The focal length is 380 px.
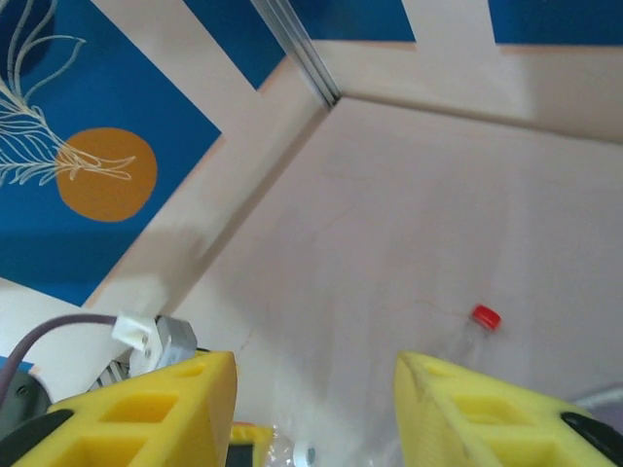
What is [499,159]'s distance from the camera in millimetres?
549

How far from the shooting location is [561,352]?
397 mm

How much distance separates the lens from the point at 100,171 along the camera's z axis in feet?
2.041

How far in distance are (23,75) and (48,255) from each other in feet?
0.897

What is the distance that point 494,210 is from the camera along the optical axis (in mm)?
514

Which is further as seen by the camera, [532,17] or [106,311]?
[106,311]

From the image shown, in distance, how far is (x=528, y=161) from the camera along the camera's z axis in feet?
1.724

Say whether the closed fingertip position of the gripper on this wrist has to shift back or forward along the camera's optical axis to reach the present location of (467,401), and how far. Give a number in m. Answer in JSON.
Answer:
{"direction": "back", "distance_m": 0.023}

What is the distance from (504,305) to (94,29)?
0.669 meters

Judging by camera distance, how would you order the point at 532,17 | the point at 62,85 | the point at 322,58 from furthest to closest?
the point at 322,58
the point at 62,85
the point at 532,17

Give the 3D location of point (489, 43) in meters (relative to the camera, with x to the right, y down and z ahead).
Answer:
(0.233, -0.247, 0.491)

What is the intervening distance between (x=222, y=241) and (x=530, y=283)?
566 mm

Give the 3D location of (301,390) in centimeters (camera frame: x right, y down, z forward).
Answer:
(-1.2, 21.7, 52.7)

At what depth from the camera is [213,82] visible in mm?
688

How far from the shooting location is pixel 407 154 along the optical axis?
644 millimetres

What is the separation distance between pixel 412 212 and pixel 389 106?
25.4 centimetres

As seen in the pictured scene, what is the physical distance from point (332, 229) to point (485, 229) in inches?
9.40

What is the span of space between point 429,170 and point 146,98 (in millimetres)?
475

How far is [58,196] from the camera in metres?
0.597

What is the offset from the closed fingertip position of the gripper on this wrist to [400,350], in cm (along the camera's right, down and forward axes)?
(11.4, 11.5, 39.1)

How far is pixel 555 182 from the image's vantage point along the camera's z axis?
491 millimetres

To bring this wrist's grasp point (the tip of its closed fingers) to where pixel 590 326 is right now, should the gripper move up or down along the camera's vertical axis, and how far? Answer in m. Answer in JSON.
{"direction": "down", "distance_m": 0.063}

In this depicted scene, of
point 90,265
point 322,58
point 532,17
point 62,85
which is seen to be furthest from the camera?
point 322,58

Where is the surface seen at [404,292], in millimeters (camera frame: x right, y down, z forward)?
(129, 80, 522)

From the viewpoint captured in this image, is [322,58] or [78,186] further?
[322,58]

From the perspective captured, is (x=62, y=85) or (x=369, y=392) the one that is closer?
(x=369, y=392)

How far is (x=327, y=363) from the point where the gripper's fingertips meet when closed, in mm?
458
